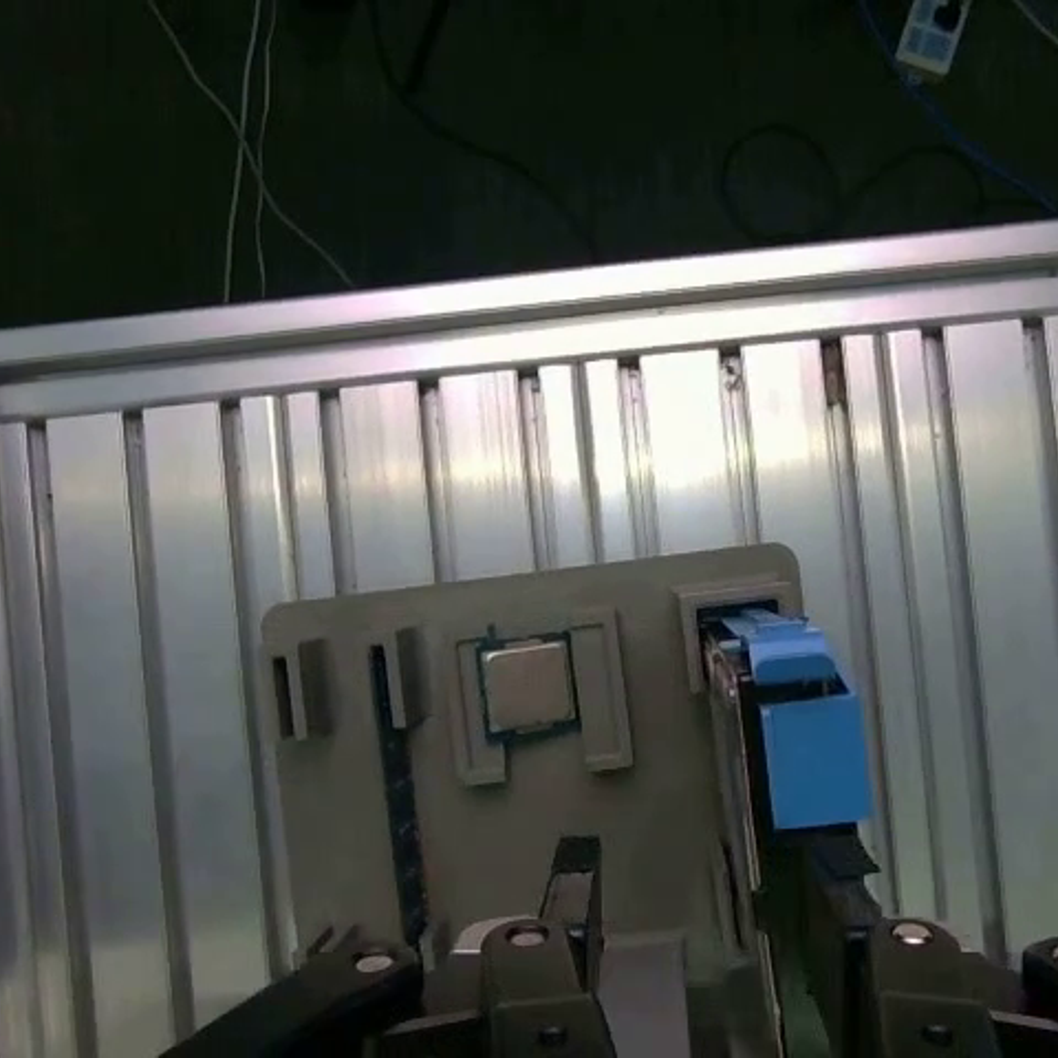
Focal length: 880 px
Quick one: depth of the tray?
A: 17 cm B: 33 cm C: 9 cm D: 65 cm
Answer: B
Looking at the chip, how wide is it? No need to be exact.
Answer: 3 cm
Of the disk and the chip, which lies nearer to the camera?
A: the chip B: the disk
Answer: B
